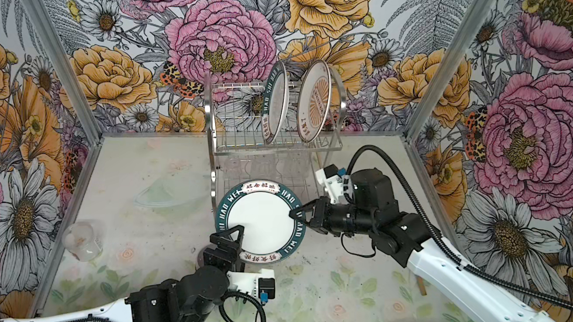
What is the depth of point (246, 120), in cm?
124.6
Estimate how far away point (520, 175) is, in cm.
80.1
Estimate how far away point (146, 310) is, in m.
0.534
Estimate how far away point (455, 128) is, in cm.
104.8
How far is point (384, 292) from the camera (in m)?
0.865
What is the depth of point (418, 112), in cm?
119.5
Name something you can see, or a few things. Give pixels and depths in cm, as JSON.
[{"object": "pink patterned white plate", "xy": [312, 113], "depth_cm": 85.9}]
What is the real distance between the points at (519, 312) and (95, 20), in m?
1.125
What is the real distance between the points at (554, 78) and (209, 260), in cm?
82.9
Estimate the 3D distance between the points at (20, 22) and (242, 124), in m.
0.741
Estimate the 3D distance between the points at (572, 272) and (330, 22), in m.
0.812
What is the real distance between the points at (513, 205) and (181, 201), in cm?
90.0
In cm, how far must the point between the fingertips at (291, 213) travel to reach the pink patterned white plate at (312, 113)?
27.4
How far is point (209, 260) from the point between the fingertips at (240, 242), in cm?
10.4
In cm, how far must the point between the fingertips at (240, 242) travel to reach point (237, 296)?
13.7
